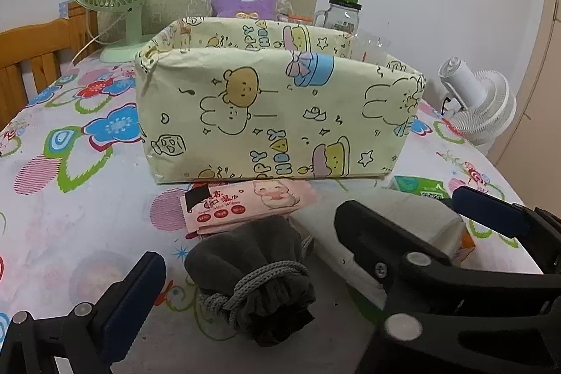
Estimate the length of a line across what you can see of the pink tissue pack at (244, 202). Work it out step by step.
Actual size ≈ 9.2 cm
Edge pixels: (184, 216), (312, 187)
Size in pixels = √((312 - 184)² + (216 - 187)²) = 131 px
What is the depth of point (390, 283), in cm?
6.6
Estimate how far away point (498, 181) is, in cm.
25.9
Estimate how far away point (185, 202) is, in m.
0.168
